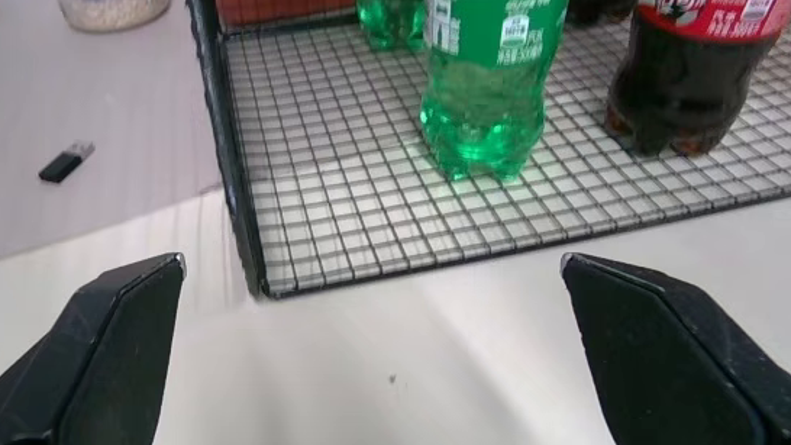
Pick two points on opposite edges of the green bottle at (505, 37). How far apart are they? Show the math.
Physical size ~ 5.8 cm
Edge pixels: (425, 34), (561, 40)
Size in the image = sqrt((561 - 425)**2 + (40 - 34)**2) = 136 px
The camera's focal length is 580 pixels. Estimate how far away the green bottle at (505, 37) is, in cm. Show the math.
Distance from the camera = focal length * physical size / size in the image = 580 * 5.8 / 136 = 24.7 cm
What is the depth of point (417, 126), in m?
0.32
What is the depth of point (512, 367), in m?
0.20
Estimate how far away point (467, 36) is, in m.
0.24
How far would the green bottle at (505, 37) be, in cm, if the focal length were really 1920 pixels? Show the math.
Distance from the camera = focal length * physical size / size in the image = 1920 * 5.8 / 136 = 81.9 cm
